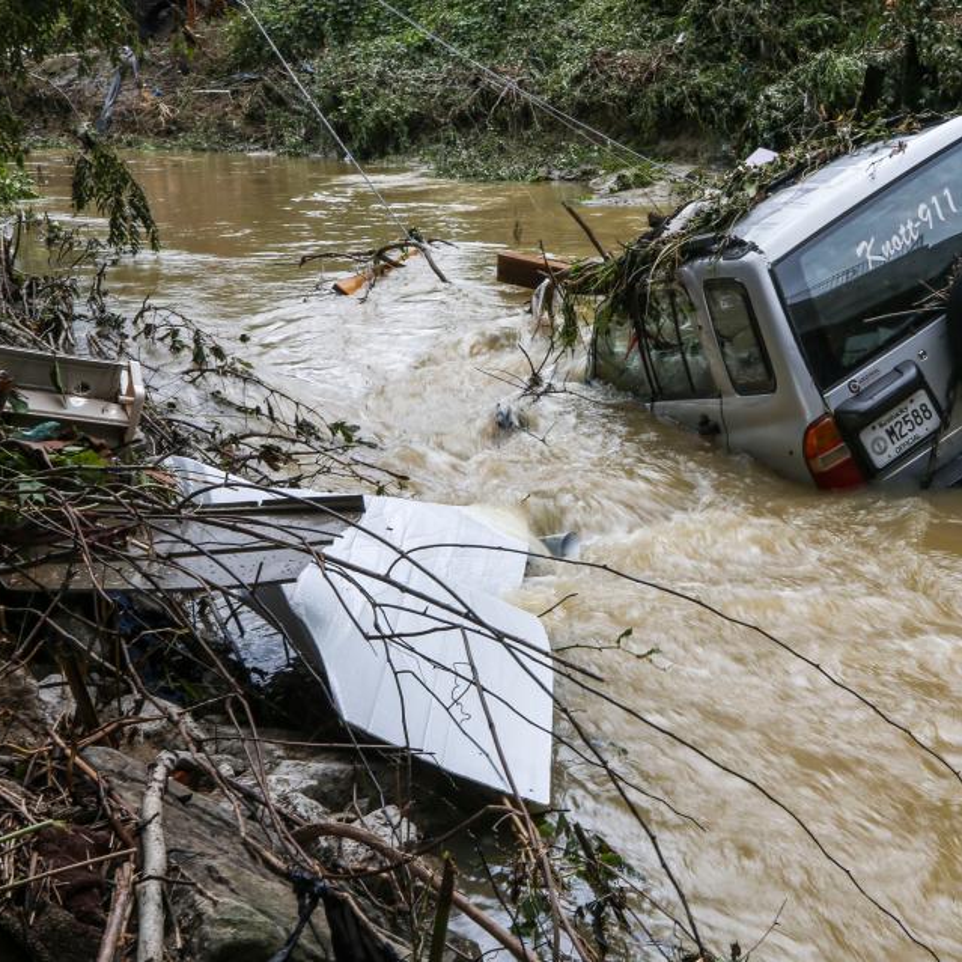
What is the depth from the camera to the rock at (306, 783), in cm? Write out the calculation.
Opposite edges: (266, 776), (352, 793)
Actual size across the view ≈ 23.6 cm
Size in the image = √((352 − 266)² + (793 − 776)²) = 88 px
Focal length ≈ 1270 px
Depth = focal length × actual size ÷ size in the image = 1270 × 23.6 ÷ 88 = 340.6 cm
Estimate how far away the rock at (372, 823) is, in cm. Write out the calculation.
Opposite edges: (333, 856), (409, 820)
Actual size across the view ≈ 20.8 cm
Size in the image = √((409 − 333)² + (856 − 820)²) = 84 px
Depth = focal length × actual size ÷ size in the image = 1270 × 20.8 ÷ 84 = 314.5 cm
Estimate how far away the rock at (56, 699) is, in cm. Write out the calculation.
Opposite edges: (47, 675), (69, 721)
Actual size across the view ≈ 13.5 cm
Size in the image = √((69 − 47)² + (721 − 675)²) = 51 px
Depth = focal length × actual size ÷ size in the image = 1270 × 13.5 ÷ 51 = 336.2 cm
